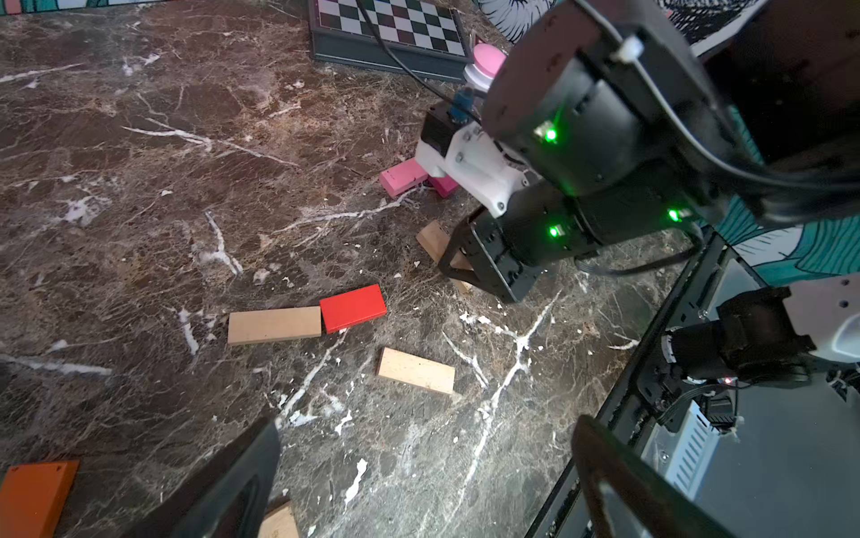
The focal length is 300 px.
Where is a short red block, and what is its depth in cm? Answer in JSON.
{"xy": [353, 308], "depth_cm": 29.5}
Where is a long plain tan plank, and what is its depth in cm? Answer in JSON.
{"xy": [274, 325], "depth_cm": 26.9}
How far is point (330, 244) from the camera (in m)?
0.330
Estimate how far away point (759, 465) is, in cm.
39.0
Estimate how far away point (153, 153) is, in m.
0.308
